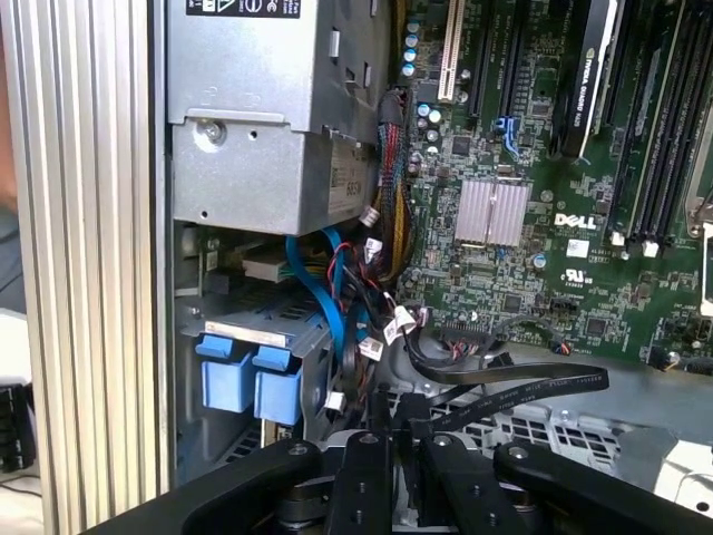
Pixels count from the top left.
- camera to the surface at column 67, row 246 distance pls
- 17.0in
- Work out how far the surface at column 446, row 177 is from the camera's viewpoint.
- 12.0in
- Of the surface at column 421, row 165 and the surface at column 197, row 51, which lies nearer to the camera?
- the surface at column 197, row 51
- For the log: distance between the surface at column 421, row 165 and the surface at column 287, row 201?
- 5.9in
